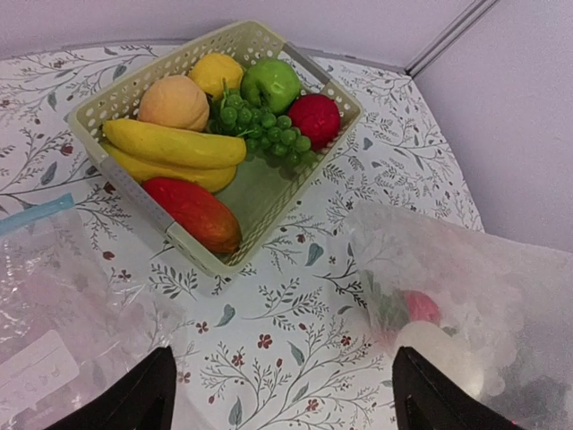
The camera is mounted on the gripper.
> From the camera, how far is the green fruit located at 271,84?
Approximately 35.3 cm.
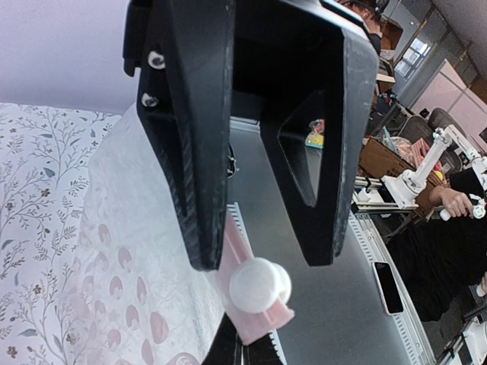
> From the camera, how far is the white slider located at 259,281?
Approximately 6.7 cm.
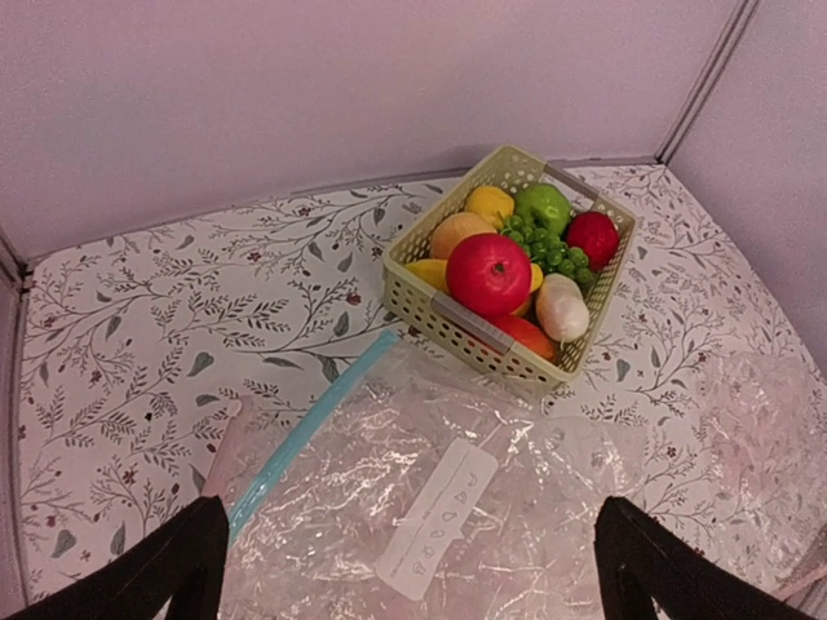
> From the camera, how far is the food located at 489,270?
Approximately 35.7 cm.
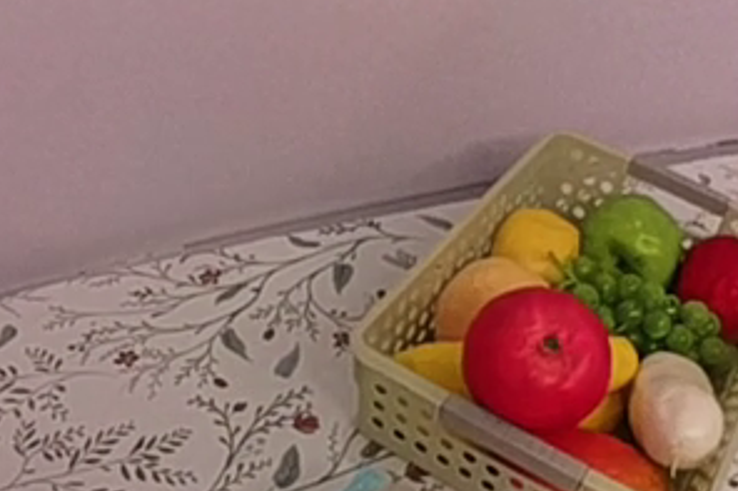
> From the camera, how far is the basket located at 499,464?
Approximately 44.0 cm.
